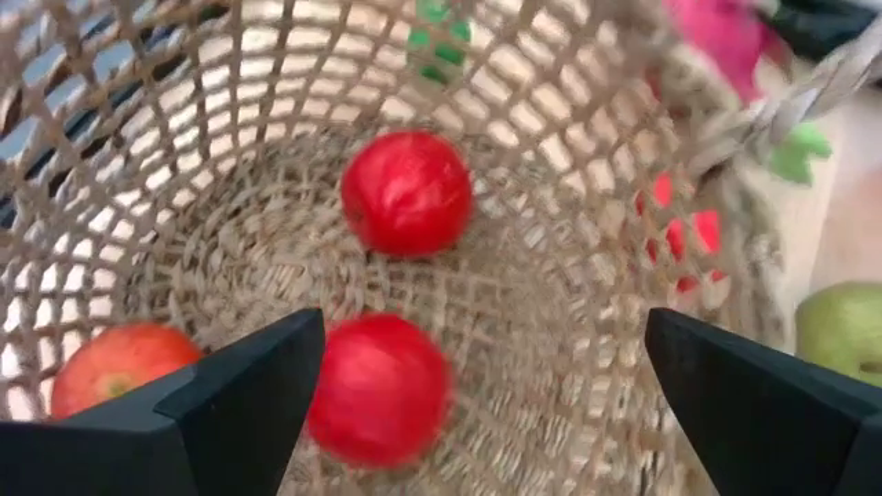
Operator: If horizontal pixel positions are counted from the image's left edge, is the pear's value larger or smaller than the gripper's?
Robot: Larger
Operator: Going to the pear and then back again, does the gripper move leftward first, in the camera's view?
Robot: No
Operator: To stack the red round fruit located at (405, 186) on top of the orange-red round fruit located at (139, 352), which way across the picture must the red round fruit located at (405, 186) be moved, left or right?
Robot: Left
Operator: If the photo were rotated 360 degrees, which side would the orange-red round fruit located at (139, 352) end up on, right or left?
Robot: Left
